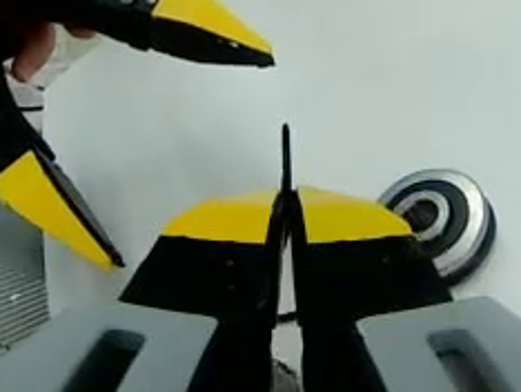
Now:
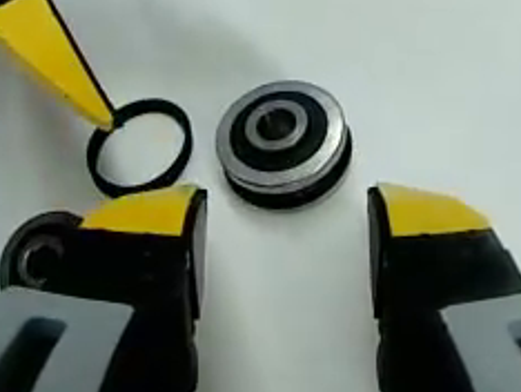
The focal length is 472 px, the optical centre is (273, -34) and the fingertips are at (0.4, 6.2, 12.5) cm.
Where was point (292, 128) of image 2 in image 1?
[436, 216]
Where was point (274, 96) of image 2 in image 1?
[414, 189]
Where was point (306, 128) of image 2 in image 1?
[448, 213]
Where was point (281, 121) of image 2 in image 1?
[424, 212]
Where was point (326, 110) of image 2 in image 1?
[464, 191]
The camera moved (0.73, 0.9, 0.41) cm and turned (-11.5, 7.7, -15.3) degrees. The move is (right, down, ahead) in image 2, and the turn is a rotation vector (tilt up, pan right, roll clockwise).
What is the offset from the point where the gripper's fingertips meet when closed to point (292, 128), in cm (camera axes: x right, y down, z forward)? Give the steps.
Same point in image 1: (436, 216)
Lens distortion: too large to triangulate
Depth by eye ≈ 14.1 cm
Right of the camera ≈ 0.6 cm
Down from the camera ≈ 5.0 cm
From the fingertips = (right, down, depth) − fingertips = (0.6, 5.0, 14.1) − (0.4, 6.2, 12.5) = (0.2, -1.2, 1.6) cm
If I closed now, would that point be between the fingertips? no
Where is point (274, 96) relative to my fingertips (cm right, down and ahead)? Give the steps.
Same point in image 1: (414, 189)
Lens distortion: too large to triangulate
Depth by eye ≈ 15.2 cm
Right of the camera = (x − centre x) × depth / focal length = (274 − 273) × 15.2 / 472 = 0.0 cm
Down from the camera = (y − centre y) × depth / focal length = (96 − (-34)) × 15.2 / 472 = 4.2 cm
From the fingertips = (right, down, depth) − fingertips = (0.0, 4.2, 15.2) − (0.4, 6.2, 12.5) = (-0.4, -2.0, 2.7) cm
If I closed now, would that point be between the fingertips? no
